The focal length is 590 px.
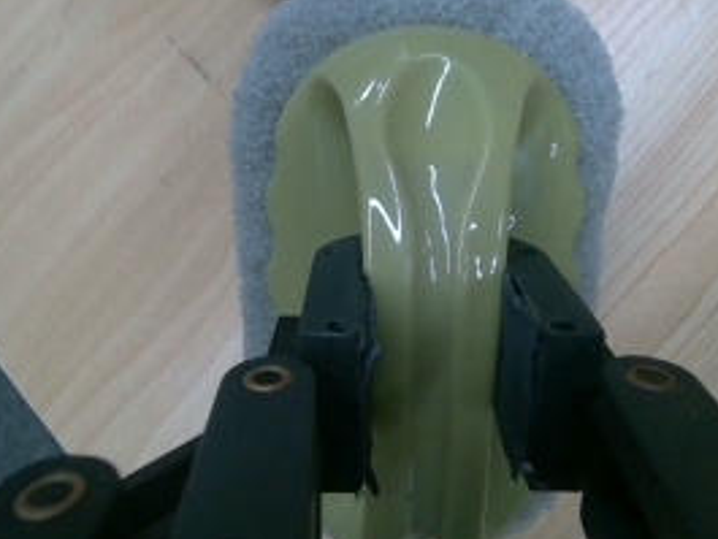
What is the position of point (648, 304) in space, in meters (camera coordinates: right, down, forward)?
(0.095, 0.011, 0.191)

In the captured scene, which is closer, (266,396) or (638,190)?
(266,396)

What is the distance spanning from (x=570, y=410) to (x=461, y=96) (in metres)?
0.048

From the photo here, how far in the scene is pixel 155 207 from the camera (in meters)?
0.240

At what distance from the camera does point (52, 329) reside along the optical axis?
0.807 feet

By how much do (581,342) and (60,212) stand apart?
0.780 ft

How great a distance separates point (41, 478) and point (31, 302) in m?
0.216

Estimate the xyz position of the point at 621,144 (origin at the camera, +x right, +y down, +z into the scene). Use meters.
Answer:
(0.090, -0.043, 0.198)

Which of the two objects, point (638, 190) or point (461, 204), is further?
point (638, 190)

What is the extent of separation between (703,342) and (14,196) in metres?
0.277

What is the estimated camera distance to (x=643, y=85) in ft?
0.651

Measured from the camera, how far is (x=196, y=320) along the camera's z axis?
230mm

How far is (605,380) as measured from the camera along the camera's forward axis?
0.073 meters

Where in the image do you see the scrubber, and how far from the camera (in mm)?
(429,199), 89 mm

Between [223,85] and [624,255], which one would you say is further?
[223,85]

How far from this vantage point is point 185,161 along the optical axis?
23.9cm

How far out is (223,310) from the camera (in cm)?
22.7

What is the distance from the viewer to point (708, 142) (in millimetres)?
191
